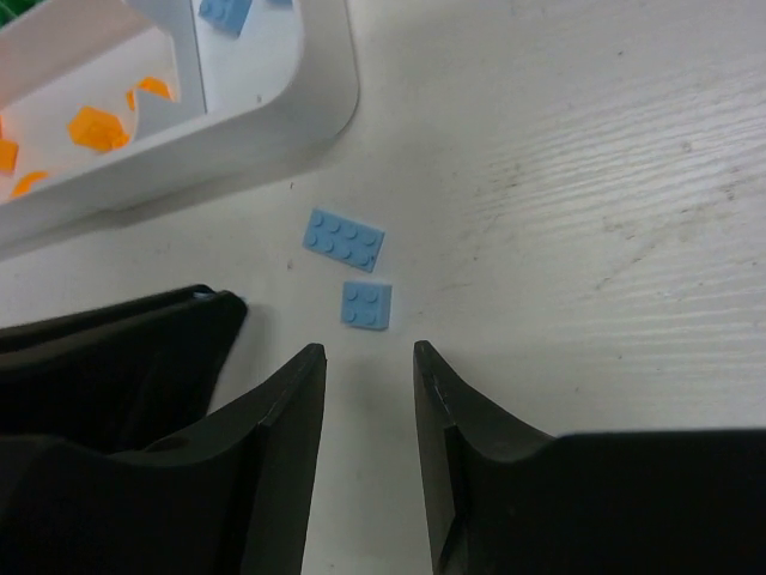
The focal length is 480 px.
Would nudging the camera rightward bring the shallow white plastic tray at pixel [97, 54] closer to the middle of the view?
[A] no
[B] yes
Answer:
A
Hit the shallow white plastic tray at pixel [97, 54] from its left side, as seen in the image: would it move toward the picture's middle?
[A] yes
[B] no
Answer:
A
